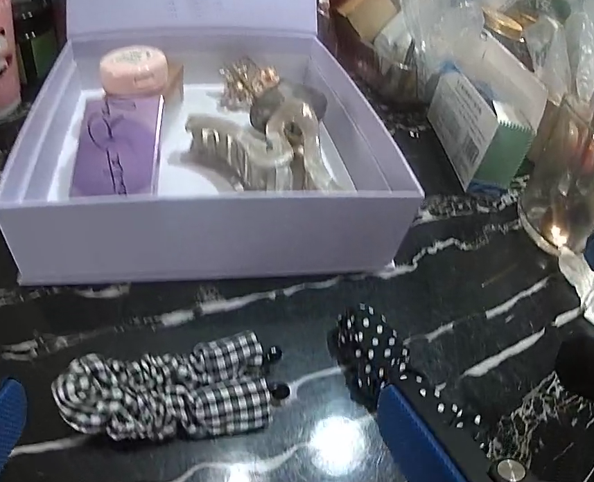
1. Roughly how much farther back than the lilac box seen at (x=207, y=231) is the gold clip seen at (x=245, y=82) (inches)? Answer in JSON.
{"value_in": 5.2}
2. How far is the pink tin seen at (x=134, y=68) from where the picture was taken (inches)? Answer in JSON.
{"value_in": 10.1}
3. More than 5 inches between the camera and the point at (x=164, y=334)? Answer in JSON.
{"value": true}
4. what depth is the dotted bow seen at (x=384, y=359) at
Measure in inches. Answer in JSON.
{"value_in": 7.6}
5. If you measured from the camera, how much farther would the point at (x=540, y=312) be than the purple card seen at (x=120, y=152) (inches)? Answer in JSON.
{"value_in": 1.5}
6. Measure the straight-line distance from the lilac box seen at (x=207, y=231) to the purple card seen at (x=120, y=152). Measure in inches. Answer in JSON.
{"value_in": 3.1}
